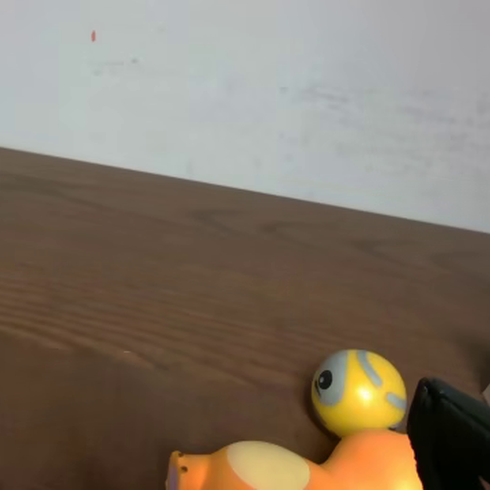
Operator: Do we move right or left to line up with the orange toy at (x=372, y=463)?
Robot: right
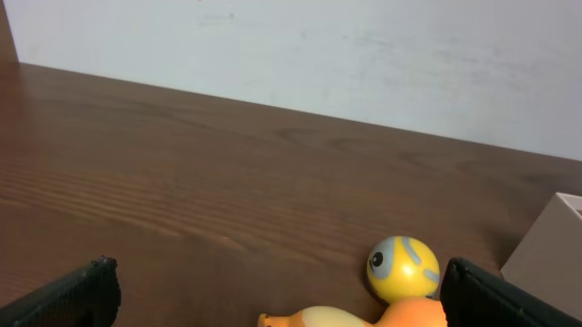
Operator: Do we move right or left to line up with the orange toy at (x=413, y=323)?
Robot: right
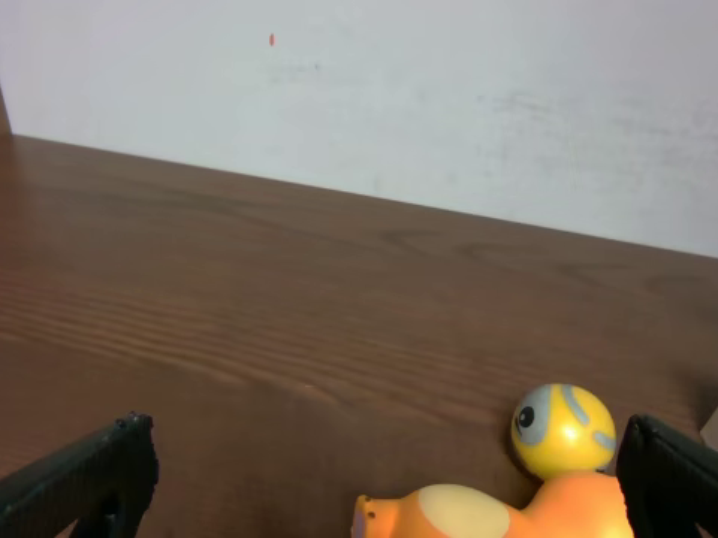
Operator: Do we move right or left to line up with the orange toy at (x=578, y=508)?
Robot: right
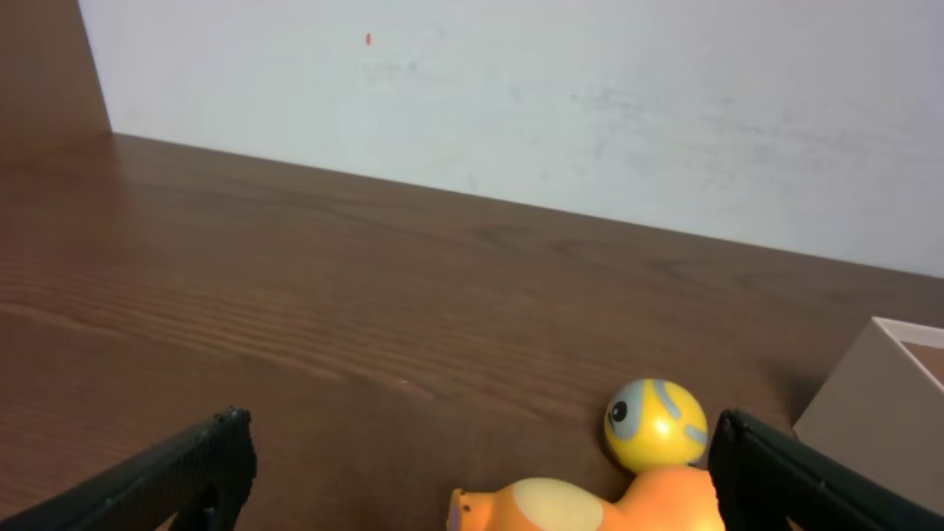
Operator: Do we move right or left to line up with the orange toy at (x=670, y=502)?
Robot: right
